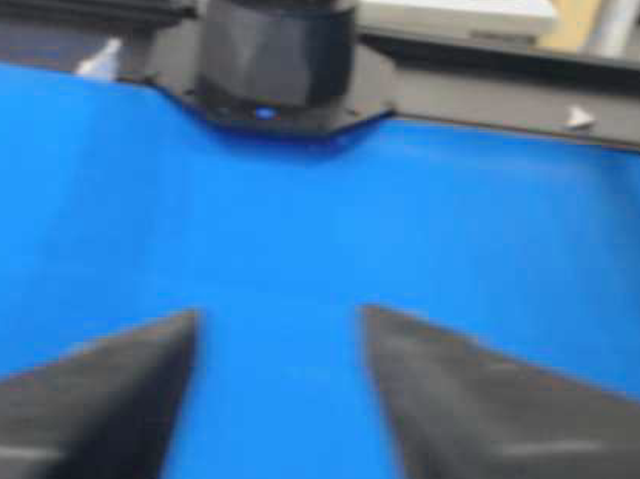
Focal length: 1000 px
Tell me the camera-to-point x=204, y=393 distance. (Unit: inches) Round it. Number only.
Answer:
21
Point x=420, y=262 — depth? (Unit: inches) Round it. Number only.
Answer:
26
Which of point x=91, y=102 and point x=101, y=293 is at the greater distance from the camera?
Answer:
point x=91, y=102
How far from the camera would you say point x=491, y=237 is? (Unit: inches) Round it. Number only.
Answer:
27
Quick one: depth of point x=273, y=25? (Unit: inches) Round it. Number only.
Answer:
29
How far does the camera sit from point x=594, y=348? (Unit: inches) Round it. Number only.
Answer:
24
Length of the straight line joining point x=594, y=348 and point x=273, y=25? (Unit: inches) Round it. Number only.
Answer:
13
